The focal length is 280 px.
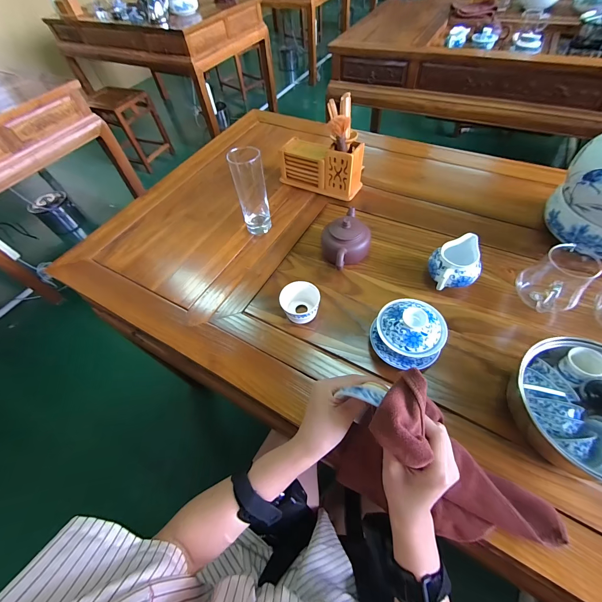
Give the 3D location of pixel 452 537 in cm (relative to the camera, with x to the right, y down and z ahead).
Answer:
(17.8, 27.6, 33.1)

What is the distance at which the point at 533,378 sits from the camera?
0.359 m

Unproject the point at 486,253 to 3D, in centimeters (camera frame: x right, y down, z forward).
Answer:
(36.3, -9.3, 55.3)

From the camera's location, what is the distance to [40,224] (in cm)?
202.0

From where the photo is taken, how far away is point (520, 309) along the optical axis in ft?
1.674

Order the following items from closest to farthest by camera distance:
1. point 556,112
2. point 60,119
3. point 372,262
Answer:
point 372,262 < point 556,112 < point 60,119

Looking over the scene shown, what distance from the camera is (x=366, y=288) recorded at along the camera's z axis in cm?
51.5

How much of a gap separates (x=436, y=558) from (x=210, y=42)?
280.4 centimetres

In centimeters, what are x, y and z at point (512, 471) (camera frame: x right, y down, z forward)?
(26.1, 21.0, 35.0)

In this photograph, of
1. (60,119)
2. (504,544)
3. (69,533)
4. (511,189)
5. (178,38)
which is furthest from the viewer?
(178,38)

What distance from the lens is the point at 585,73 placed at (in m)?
1.029

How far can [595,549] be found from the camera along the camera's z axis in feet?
1.005

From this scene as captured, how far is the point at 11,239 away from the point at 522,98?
291.2cm

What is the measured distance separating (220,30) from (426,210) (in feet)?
8.000

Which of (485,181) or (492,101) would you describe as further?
(492,101)

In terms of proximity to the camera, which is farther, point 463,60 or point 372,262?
point 463,60

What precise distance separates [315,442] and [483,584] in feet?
3.763

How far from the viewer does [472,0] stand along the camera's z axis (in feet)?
5.164

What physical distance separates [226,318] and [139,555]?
1.049ft

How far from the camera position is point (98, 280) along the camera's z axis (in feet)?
1.917

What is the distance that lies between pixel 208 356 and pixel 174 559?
0.827 feet

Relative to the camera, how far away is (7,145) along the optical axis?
1.258m

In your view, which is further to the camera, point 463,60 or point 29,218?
point 29,218
